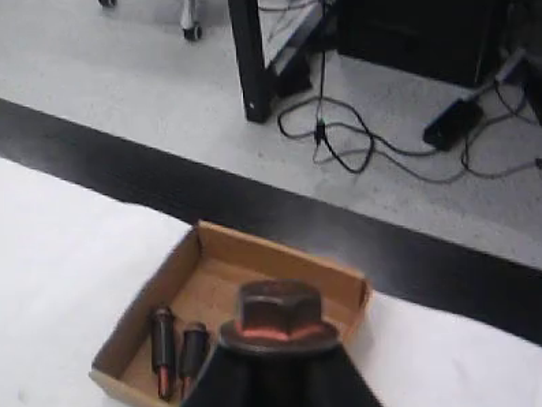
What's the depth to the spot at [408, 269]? The camera is 56.3 centimeters from the spot at [408, 269].
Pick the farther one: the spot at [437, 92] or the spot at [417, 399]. The spot at [437, 92].
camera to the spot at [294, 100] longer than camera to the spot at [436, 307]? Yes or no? yes
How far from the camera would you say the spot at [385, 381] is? It's roughly 49.5 centimeters from the lens.
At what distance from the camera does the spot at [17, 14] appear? I'd estimate 214.9 centimeters.
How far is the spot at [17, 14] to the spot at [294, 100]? That's roughly 99.6 centimeters.
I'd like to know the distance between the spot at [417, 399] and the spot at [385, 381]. Close to 2.5 centimeters.
